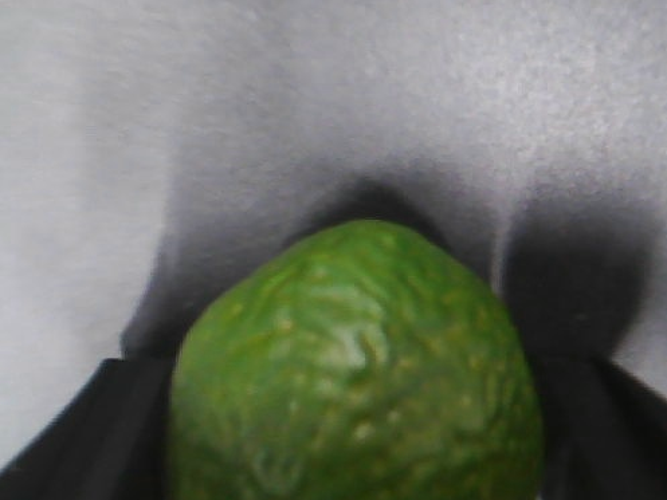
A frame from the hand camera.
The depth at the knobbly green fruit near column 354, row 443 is 8.0 centimetres.
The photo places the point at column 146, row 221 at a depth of 11.6 centimetres.
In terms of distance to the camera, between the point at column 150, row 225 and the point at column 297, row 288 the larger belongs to the point at column 150, row 225.
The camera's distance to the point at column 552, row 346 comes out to 12.1 centimetres.
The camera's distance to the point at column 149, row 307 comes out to 12.3 centimetres.
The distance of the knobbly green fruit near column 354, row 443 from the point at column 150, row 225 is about 5.7 centimetres.
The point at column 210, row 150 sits 11.0 centimetres from the camera.
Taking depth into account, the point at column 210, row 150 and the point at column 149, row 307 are 3.3 centimetres apart.
